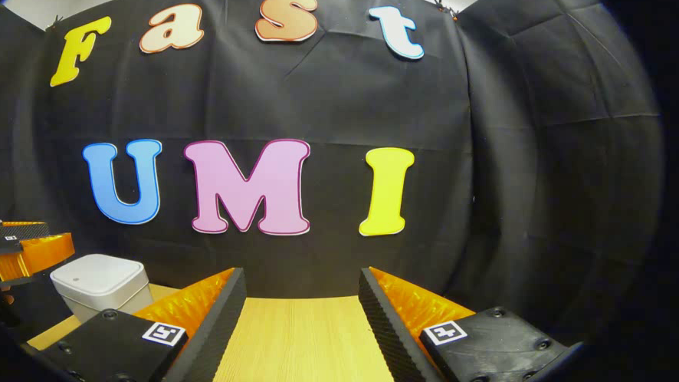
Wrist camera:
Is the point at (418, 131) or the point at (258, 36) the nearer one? point at (258, 36)
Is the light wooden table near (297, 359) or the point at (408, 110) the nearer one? light wooden table near (297, 359)
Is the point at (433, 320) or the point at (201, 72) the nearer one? point at (433, 320)
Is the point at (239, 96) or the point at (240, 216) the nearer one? point at (239, 96)
